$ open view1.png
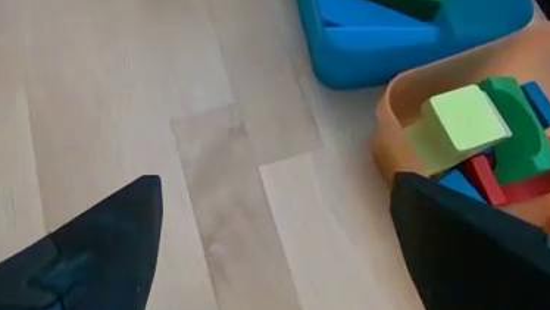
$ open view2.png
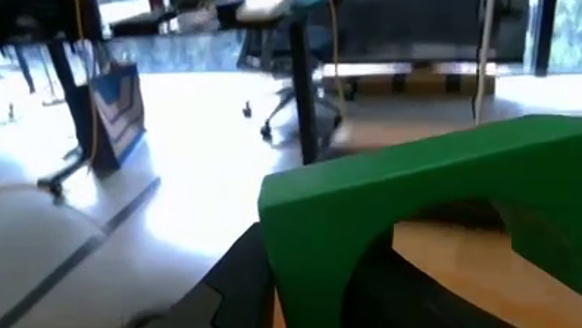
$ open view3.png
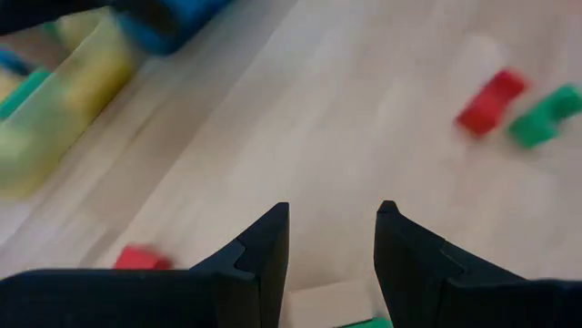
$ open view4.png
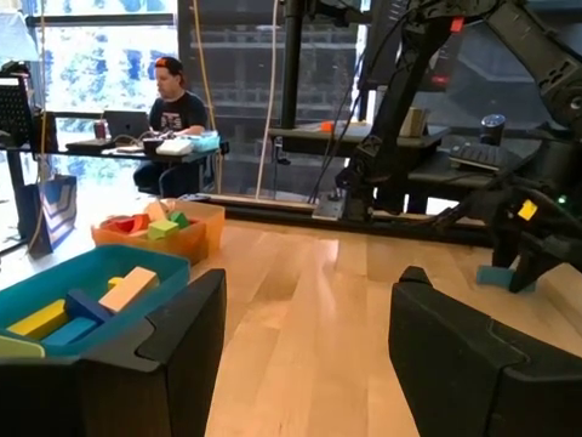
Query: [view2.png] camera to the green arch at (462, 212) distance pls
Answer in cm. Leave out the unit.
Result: 35.4
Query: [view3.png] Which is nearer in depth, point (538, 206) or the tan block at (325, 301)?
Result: tan block at (325, 301)
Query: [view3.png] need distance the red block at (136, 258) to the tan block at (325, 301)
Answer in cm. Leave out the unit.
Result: 14.3
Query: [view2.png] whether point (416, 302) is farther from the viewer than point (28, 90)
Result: no
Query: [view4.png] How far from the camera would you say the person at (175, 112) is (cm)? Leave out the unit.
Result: 249.9
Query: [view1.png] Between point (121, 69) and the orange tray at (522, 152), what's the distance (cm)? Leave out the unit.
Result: 25.9
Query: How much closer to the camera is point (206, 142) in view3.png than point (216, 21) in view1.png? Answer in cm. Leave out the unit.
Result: 6.5
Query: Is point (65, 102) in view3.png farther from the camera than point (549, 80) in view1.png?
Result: no
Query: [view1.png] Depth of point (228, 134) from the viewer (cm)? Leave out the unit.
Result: 32.0
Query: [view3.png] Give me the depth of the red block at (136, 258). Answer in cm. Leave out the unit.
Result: 21.8
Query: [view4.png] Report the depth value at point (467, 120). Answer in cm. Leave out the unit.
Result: 340.0
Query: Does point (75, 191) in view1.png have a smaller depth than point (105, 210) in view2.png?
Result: yes
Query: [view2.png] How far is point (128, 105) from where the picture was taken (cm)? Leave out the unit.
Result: 264.0
